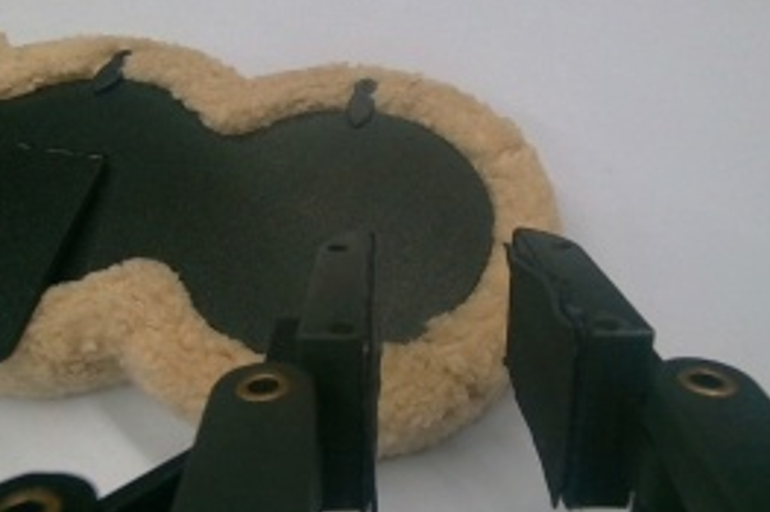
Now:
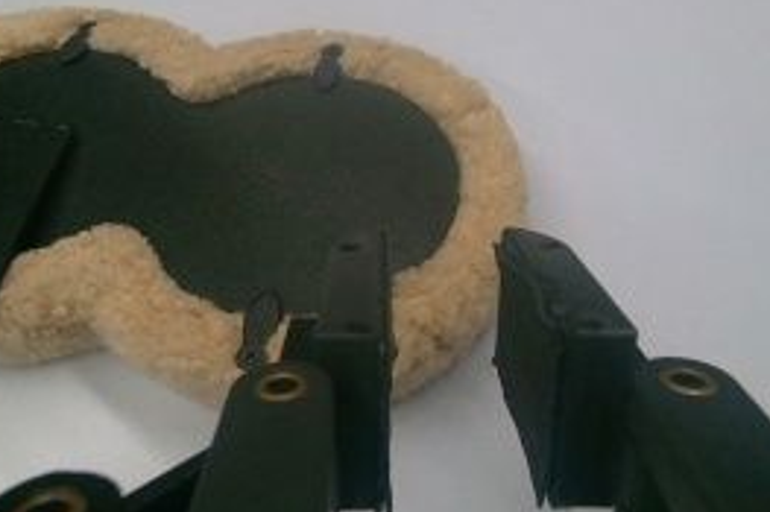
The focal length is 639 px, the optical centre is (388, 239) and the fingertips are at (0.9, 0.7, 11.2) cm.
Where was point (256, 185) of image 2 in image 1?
[288, 222]
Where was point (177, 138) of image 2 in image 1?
[209, 172]
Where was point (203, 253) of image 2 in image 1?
[234, 291]
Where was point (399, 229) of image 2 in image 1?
[432, 273]
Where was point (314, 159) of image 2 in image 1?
[347, 196]
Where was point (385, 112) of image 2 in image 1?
[418, 150]
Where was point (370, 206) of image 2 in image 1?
[403, 247]
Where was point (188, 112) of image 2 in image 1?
[221, 145]
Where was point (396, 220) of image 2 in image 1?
[429, 263]
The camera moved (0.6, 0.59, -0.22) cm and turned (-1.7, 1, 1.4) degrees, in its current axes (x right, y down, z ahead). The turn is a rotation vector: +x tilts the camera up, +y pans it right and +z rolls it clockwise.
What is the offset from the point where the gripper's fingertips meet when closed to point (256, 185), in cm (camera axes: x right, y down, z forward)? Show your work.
Same point in image 1: (288, 222)
Lens distortion: small
Without the rotation = (288, 222) rotated by (1.7, -1, -1.4) degrees = (276, 206)
Disparity in y = 206 − 185 = 21 px
Pixels from centre = 206 − 239 = -33 px
Depth = (focal length × move down − pixels from centre × move ahead) ÷ disparity = (639 × 0.59 − (-33) × (-0.22)) ÷ 21 = (377.01 − 7.26) ÷ 21 = 369.75 ÷ 21 = 17.6 cm
Right of the camera = (x − centre x) × depth ÷ focal length = (256 − 388) × 17.6 ÷ 639 = -3.6 cm
Down from the camera = (y − centre y) × depth ÷ focal length = (185 − 239) × 17.6 ÷ 639 = -1.5 cm
Offset = (right, down, depth) − fingertips = (-3.6, -1.5, 17.6) − (0.9, 0.7, 11.2) = (-4.5, -2.2, 6.4) cm
Between the fingers? no
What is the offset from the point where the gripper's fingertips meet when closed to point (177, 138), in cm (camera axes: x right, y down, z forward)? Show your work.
Same point in image 1: (209, 172)
Lens distortion: small
Without the rotation = (209, 172) rotated by (1.7, -1, -1.4) degrees = (194, 157)
Disparity in y = 157 − 138 = 19 px
Pixels from centre = 157 − 239 = -82 px
Depth = (focal length × move down − pixels from centre × move ahead) ÷ disparity = (639 × 0.59 − (-82) × (-0.22)) ÷ 19 = (377.01 − 18.04) ÷ 19 = 358.97 ÷ 19 = 18.9 cm
Right of the camera = (x − centre x) × depth ÷ focal length = (177 − 388) × 18.9 ÷ 639 = -6.2 cm
Down from the camera = (y − centre y) × depth ÷ focal length = (138 − 239) × 18.9 ÷ 639 = -3.0 cm
Offset = (right, down, depth) − fingertips = (-6.2, -3.0, 18.9) − (0.9, 0.7, 11.2) = (-7.1, -3.7, 7.7) cm
Between the fingers? no
